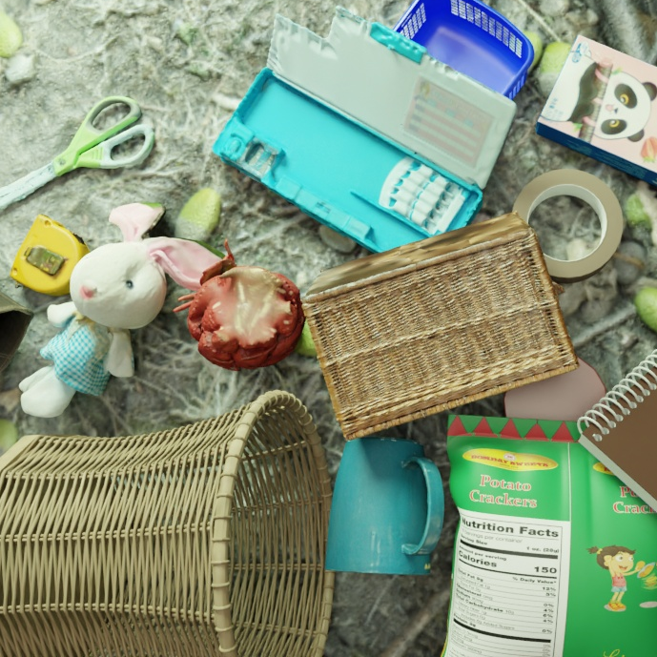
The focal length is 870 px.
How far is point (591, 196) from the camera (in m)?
0.73
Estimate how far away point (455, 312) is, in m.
0.62
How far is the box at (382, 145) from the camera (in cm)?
74.6
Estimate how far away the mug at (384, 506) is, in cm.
68.9
